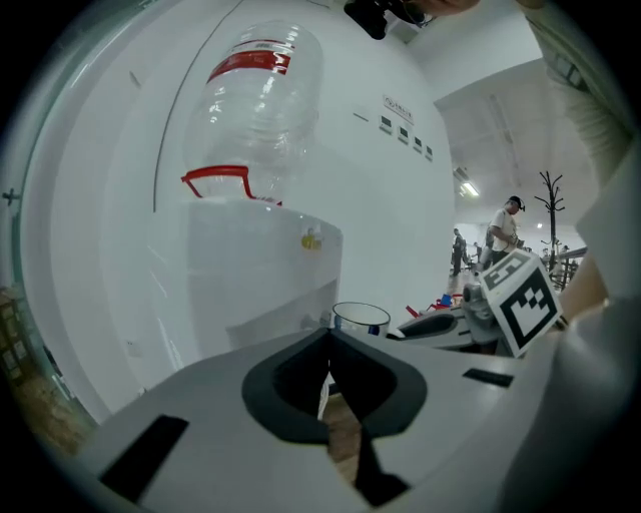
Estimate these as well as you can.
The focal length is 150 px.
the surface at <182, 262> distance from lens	0.073 m
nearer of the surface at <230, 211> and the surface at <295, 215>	the surface at <230, 211>
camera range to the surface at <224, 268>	0.095 m
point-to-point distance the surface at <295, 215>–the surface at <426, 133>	1.228 m
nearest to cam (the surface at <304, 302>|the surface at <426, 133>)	the surface at <304, 302>
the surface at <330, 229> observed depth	0.244 m
